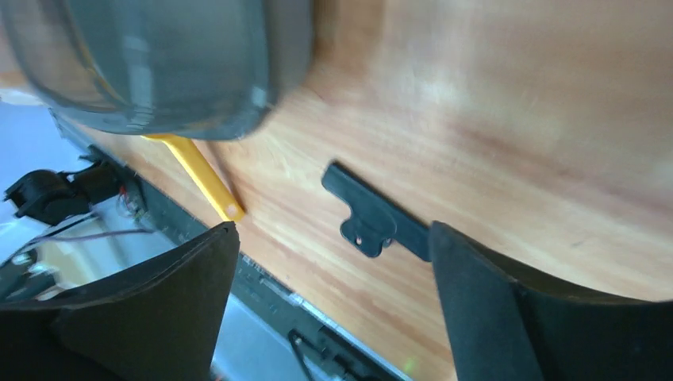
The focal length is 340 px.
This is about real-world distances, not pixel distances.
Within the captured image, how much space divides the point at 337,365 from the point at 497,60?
36.5 centimetres

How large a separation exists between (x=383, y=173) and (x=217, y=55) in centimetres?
12.9

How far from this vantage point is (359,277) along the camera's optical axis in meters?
0.31

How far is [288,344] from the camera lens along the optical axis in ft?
1.55

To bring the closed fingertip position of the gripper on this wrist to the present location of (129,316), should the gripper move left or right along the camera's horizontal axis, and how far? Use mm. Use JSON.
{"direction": "left", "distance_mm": 37}

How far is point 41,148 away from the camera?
2.612 ft

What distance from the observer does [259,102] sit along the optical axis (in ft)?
0.61

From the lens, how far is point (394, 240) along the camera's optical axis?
250 millimetres

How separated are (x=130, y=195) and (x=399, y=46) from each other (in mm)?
612

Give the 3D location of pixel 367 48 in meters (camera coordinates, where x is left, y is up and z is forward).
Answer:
(-0.021, 0.083, 0.201)

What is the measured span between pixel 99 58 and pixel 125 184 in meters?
0.55

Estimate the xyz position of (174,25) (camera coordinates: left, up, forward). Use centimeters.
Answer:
(6.8, 7.0, 14.5)

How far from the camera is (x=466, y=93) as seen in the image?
0.18 m

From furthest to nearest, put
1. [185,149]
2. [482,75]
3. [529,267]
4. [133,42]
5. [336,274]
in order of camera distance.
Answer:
[185,149] > [336,274] > [482,75] > [133,42] > [529,267]

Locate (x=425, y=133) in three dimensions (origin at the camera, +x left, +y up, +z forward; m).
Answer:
(-0.055, 0.033, 0.203)

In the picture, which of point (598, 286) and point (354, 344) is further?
point (354, 344)

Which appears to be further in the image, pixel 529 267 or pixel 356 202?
pixel 356 202

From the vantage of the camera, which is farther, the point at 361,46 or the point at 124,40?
the point at 361,46

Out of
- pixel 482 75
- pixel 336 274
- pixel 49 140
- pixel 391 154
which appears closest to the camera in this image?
pixel 482 75

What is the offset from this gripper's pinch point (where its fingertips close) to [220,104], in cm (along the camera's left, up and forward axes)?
(5.2, 6.1, 2.6)

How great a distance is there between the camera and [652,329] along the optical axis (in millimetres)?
47

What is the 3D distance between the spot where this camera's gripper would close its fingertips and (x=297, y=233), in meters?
0.20

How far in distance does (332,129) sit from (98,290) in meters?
0.19

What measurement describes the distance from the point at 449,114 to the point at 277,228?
0.755 feet

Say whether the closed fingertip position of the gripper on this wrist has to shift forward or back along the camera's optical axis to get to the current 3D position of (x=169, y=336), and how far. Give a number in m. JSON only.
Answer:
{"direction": "back", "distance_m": 0.060}

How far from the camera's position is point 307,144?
0.27 meters

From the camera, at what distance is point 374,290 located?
30.4cm
